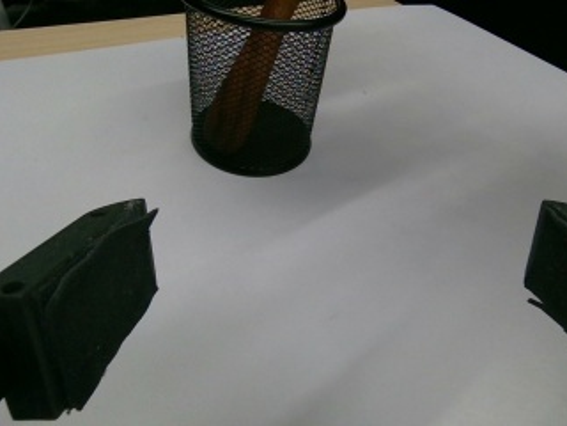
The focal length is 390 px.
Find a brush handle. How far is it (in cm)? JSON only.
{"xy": [245, 84], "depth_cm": 20.5}
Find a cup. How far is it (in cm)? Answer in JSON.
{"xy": [289, 75], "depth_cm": 20.5}
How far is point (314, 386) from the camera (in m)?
0.164
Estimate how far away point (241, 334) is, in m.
0.174
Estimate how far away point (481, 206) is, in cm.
26.6
